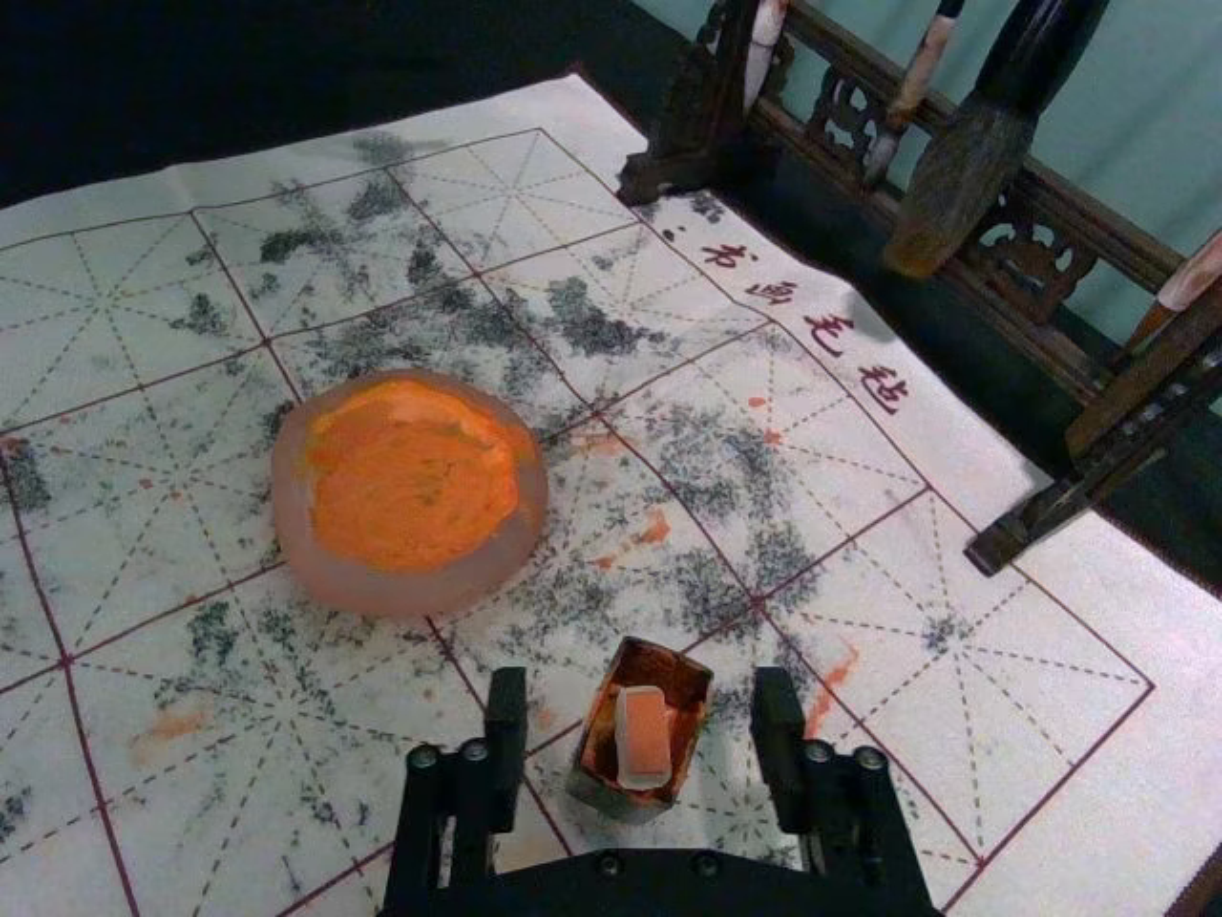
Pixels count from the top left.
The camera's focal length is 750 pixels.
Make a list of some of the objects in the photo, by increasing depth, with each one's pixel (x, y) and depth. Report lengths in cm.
1. orange and white eraser: [642, 744]; 16.6 cm
2. calligraphy brush: [1198, 272]; 22.0 cm
3. round orange paint dish: [398, 493]; 25.8 cm
4. calligraphy brush: [963, 170]; 25.9 cm
5. calligraphy brush: [915, 85]; 27.8 cm
6. dark wooden brush rack: [1043, 235]; 28.1 cm
7. white calligraphy felt mat: [749, 469]; 29.4 cm
8. calligraphy brush: [766, 27]; 32.7 cm

